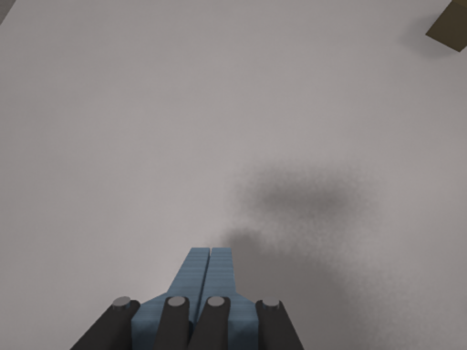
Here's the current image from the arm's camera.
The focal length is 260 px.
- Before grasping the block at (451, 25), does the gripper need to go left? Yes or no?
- No.
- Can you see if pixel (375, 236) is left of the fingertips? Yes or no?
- No.
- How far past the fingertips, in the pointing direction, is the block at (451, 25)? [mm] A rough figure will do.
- 110 mm.
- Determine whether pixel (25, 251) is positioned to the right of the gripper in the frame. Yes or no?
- No.
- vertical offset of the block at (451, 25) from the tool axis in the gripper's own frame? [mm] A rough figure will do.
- Up by 154 mm.
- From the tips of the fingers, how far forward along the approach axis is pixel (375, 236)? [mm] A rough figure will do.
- 61 mm.
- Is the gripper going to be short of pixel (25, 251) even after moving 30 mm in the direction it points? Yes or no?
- Yes.
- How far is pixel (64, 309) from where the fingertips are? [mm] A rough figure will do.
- 128 mm.
